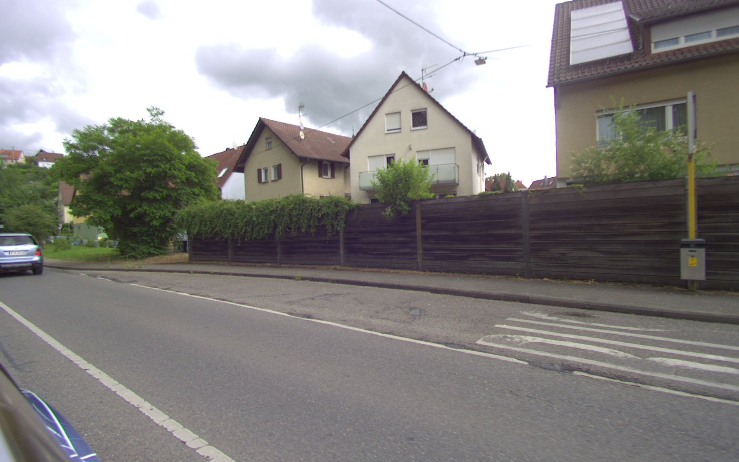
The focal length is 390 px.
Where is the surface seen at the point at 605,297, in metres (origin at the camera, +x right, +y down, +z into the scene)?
(4.07, 1.12, 6.75)

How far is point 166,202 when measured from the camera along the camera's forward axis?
18727 mm

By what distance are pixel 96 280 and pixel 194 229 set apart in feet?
14.1

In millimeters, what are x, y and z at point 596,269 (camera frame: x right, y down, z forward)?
(4865, 800, 8364)

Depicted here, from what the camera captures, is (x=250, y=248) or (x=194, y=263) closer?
(x=250, y=248)

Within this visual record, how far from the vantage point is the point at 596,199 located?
828cm

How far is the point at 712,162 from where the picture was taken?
7.55 m

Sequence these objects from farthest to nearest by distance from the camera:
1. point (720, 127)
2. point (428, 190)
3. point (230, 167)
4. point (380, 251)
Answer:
point (230, 167), point (720, 127), point (380, 251), point (428, 190)

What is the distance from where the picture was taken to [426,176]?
11420 millimetres

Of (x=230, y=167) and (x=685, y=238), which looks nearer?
(x=685, y=238)

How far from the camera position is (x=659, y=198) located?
7.58 m

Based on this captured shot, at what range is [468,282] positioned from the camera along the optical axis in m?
9.10

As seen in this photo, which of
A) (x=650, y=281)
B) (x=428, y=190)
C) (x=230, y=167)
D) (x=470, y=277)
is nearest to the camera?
(x=650, y=281)

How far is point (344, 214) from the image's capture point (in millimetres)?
12654

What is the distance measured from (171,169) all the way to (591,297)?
17446 millimetres

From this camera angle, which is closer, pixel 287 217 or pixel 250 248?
pixel 287 217

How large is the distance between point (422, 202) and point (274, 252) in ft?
21.7

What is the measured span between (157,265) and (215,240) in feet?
11.4

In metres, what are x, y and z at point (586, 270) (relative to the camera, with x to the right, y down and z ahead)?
(4.70, 0.83, 8.45)

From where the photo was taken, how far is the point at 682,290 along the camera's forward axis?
7188 millimetres

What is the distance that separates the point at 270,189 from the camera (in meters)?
30.8

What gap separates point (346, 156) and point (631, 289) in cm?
2140

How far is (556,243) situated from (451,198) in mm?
2846
